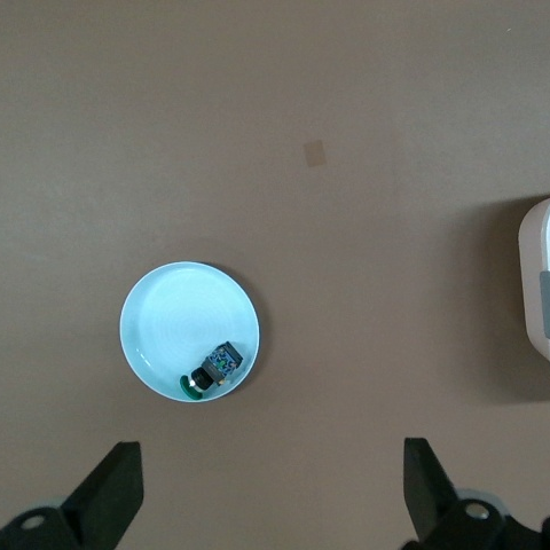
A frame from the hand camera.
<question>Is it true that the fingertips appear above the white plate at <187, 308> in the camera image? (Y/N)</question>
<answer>N.</answer>
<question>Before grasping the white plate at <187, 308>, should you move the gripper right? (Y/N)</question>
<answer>N</answer>
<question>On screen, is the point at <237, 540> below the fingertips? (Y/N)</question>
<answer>Y.</answer>
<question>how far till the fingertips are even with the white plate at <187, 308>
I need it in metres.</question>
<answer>Approximately 0.423 m.</answer>
